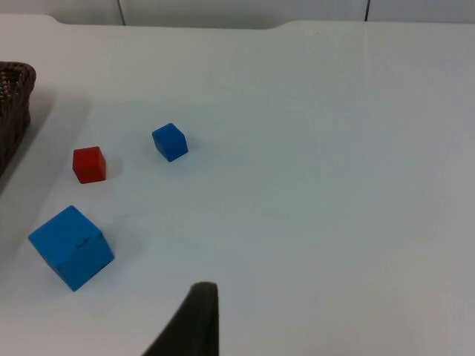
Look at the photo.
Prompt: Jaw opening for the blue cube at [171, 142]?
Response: The blue cube at [171, 142]: about 36 millimeters.

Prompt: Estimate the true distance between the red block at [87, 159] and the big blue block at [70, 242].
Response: About 130 millimeters, straight-line.

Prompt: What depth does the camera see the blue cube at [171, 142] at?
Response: Somewhere near 526 millimeters.

